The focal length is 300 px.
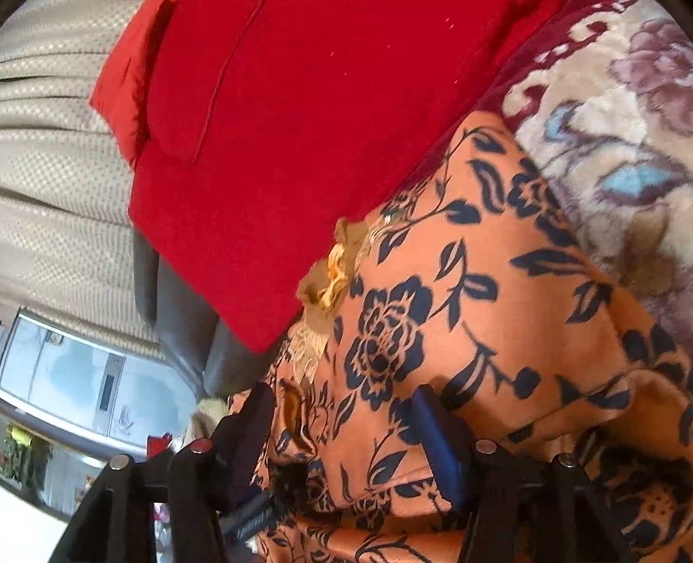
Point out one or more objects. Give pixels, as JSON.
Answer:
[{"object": "floral blanket", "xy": [631, 131]}]

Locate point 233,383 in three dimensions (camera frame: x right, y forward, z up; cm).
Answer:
(-28.5, 66.5, -25.2)

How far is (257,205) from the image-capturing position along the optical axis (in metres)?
0.410

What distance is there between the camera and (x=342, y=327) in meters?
0.211

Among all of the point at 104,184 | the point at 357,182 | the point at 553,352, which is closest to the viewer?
the point at 553,352

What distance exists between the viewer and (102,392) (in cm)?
91.0

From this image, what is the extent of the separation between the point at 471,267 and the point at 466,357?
4.1 centimetres

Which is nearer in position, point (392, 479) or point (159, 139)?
point (392, 479)

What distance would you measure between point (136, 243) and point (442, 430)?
83.6 centimetres

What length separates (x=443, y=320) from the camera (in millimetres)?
131

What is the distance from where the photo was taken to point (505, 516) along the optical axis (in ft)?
0.139

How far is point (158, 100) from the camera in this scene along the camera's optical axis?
0.383 meters

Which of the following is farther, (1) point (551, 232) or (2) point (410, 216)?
(2) point (410, 216)

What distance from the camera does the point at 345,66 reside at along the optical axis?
26.0 centimetres

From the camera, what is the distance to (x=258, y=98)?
32.3 centimetres

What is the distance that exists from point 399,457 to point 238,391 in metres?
0.674

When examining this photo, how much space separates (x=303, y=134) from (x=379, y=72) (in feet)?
0.396

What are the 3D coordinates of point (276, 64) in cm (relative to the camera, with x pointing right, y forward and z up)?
(-8.4, 28.8, 27.6)
